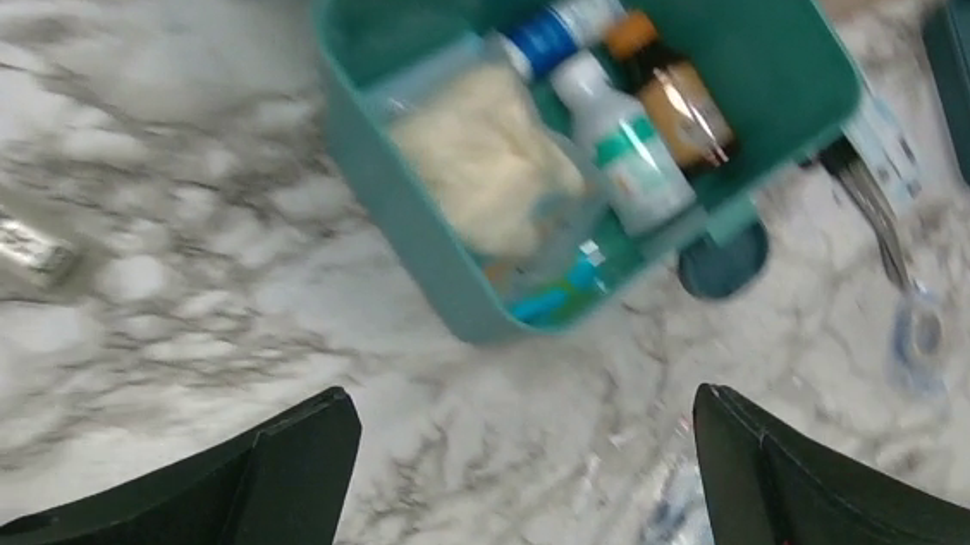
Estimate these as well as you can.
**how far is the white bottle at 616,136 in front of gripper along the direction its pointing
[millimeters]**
225 mm.

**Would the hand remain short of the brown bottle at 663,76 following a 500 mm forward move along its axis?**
No.

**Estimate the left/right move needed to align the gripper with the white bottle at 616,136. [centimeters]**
4.1 cm to the right.

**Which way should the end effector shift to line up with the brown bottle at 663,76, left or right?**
Right.

